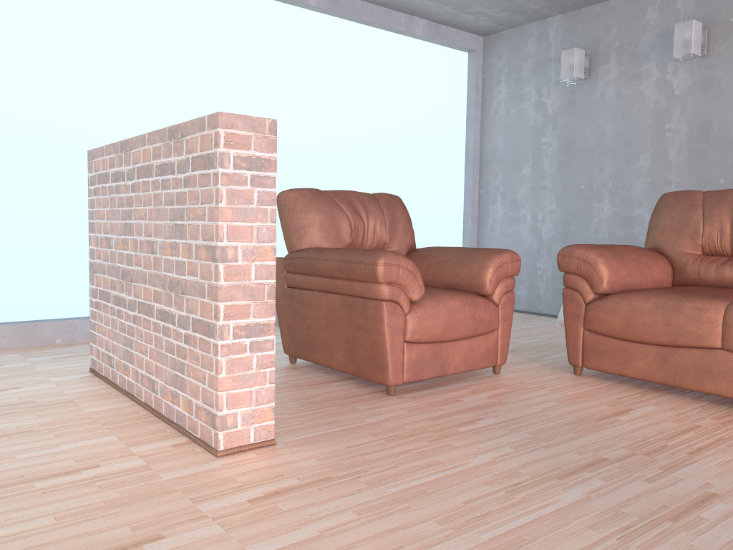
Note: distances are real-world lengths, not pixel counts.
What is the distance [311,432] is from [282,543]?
78 cm

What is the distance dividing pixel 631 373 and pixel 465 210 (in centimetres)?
318

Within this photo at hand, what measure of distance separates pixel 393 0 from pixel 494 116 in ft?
4.69

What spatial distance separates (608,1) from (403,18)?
1583 millimetres

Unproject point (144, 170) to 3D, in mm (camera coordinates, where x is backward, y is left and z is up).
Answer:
(-2399, 837, 396)

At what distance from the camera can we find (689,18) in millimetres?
4359

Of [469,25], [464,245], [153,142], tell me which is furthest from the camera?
[464,245]

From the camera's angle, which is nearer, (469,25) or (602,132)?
(602,132)

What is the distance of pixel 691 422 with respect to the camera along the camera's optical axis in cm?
243

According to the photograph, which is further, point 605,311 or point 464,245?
point 464,245

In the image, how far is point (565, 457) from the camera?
6.65 ft

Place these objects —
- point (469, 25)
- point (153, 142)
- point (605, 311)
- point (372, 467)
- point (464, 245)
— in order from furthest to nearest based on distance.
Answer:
point (464, 245), point (469, 25), point (605, 311), point (153, 142), point (372, 467)

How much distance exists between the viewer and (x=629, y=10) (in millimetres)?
4694

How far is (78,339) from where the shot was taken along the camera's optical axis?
3.80 metres

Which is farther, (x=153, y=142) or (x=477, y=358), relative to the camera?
(x=477, y=358)

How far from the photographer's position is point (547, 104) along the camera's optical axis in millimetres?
5272

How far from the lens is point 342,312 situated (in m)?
2.85

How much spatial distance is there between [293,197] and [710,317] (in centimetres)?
198

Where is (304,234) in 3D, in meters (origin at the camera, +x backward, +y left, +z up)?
(-3.17, 0.31, 0.20)

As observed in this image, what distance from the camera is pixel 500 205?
571 cm

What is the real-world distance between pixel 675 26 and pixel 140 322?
12.8 ft

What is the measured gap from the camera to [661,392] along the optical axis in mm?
2882

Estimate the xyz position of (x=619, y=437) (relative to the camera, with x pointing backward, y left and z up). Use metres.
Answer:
(-2.23, -0.89, -0.57)
